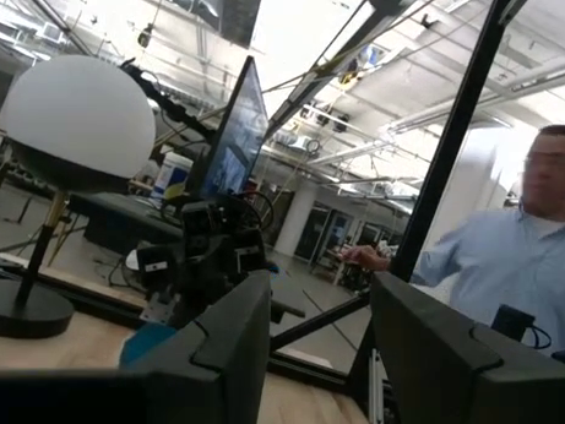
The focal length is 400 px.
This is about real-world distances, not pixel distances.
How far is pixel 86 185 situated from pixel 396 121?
4531 mm

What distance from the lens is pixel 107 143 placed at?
1.805ft

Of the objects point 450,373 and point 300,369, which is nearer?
point 450,373

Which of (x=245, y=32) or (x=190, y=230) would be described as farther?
(x=245, y=32)

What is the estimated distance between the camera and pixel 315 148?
17.127ft

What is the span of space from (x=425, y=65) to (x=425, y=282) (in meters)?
2.870

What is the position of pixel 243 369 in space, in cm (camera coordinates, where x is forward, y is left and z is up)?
(6.9, 0.7, -2.8)

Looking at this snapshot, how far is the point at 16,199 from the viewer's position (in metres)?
3.710

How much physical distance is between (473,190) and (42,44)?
4.789m

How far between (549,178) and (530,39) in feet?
7.650

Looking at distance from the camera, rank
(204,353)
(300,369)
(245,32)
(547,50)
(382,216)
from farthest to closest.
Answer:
(382,216) → (245,32) → (547,50) → (300,369) → (204,353)

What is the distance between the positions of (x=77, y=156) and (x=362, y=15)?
86.54 inches

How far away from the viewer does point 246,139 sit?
138.9 centimetres

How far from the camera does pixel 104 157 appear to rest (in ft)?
1.791

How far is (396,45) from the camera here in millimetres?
3389

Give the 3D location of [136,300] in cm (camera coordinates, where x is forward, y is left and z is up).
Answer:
(73.0, 26.9, -16.4)

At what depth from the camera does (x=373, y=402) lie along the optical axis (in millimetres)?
670

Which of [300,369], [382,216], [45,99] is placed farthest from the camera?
[382,216]

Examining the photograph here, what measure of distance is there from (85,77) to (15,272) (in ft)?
1.153

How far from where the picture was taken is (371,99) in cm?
467.2

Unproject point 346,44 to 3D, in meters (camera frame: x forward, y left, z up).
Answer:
(2.564, -0.411, 1.077)

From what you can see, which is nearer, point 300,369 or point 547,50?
point 300,369

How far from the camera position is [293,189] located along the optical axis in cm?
534.9
